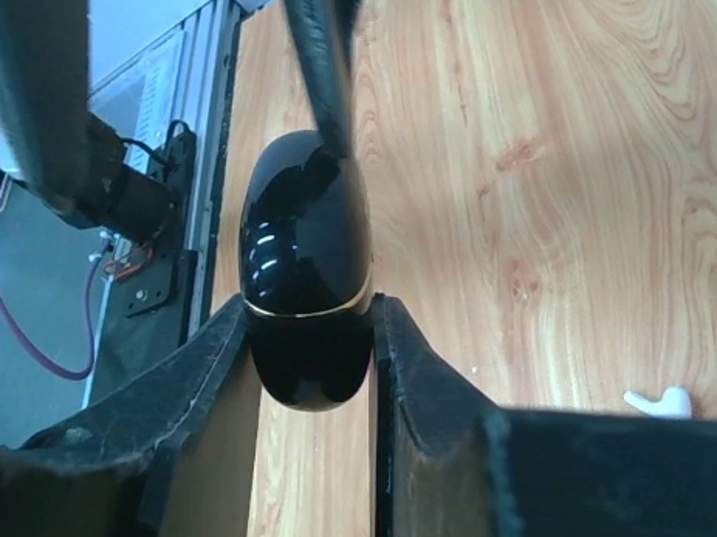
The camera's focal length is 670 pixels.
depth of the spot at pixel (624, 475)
3.3 cm
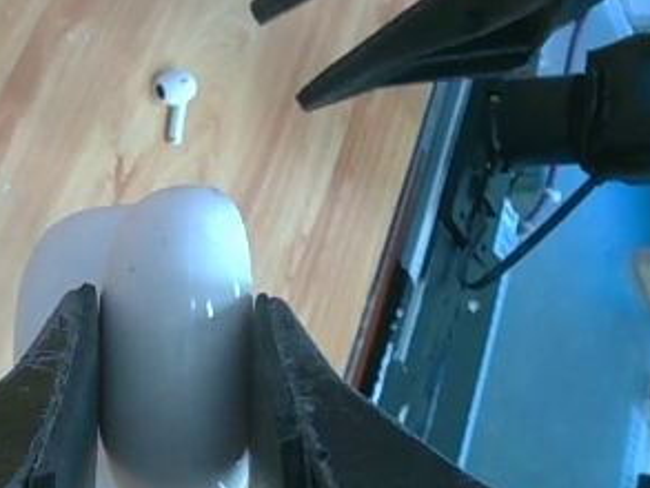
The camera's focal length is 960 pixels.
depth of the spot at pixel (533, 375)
77.3 cm
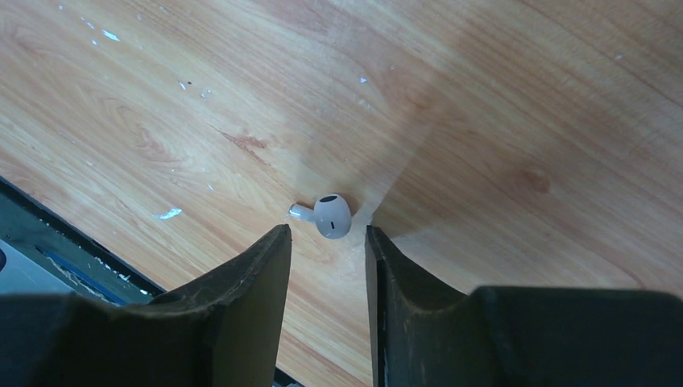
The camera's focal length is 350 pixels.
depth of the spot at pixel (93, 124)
19.3 cm
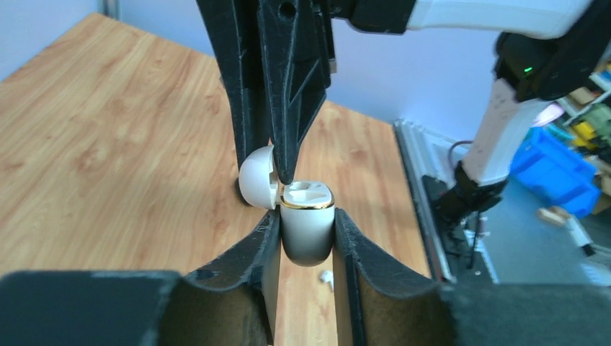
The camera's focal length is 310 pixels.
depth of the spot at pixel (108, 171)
41.7 cm
